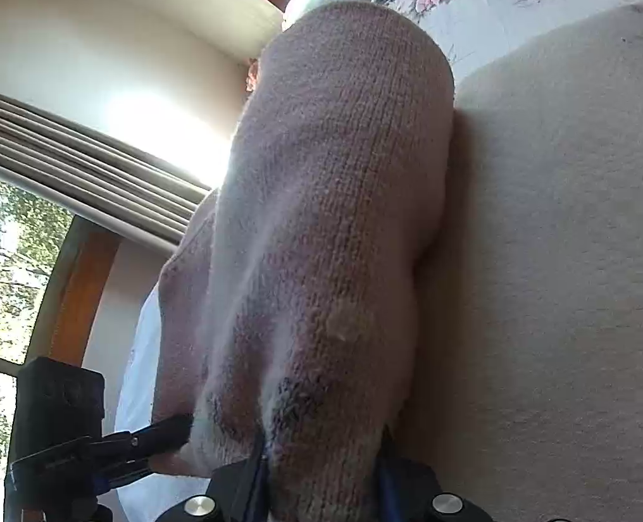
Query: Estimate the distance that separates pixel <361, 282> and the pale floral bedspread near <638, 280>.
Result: approximately 0.090 m
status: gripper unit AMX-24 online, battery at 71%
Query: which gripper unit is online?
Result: gripper unit AMX-24 is online.
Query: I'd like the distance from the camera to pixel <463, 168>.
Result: approximately 0.171 m
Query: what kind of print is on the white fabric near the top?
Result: a floral print
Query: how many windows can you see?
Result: there's one window in view.
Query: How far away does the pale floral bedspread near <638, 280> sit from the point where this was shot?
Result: approximately 0.092 m
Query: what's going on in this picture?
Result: a black gripper is up against a pinkish knitted piece of fabric on a bed, with a beige blanket beside it and a window off to the left.
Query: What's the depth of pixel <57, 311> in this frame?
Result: approximately 1.187 m
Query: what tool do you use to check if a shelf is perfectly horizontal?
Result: a spirit level
